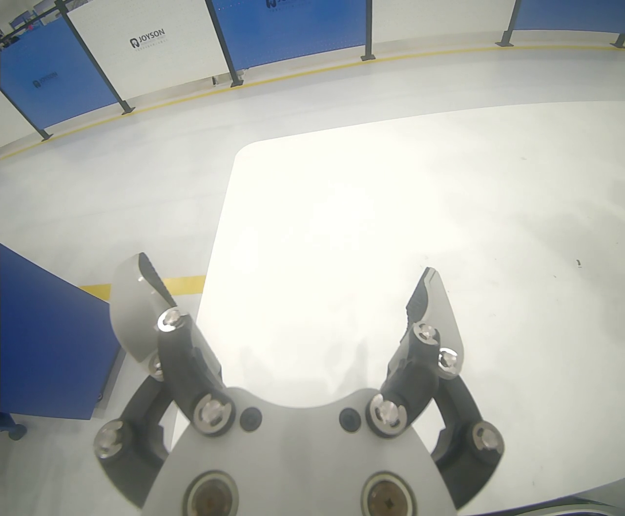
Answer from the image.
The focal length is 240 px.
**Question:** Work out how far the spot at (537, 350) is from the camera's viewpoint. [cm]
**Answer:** About 21.7cm.

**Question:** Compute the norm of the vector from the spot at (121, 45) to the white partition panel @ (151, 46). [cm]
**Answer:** About 33.2cm.

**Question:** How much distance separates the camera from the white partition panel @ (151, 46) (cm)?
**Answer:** About 230.5cm.

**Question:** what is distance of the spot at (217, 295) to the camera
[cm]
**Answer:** About 31.7cm.

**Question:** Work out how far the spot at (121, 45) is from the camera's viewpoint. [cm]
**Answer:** About 226.8cm.

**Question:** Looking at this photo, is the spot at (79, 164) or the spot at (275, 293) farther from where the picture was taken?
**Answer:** The spot at (79, 164).

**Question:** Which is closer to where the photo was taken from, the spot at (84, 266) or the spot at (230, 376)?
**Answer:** The spot at (230, 376).

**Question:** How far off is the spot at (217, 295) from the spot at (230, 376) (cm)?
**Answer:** About 10.8cm.

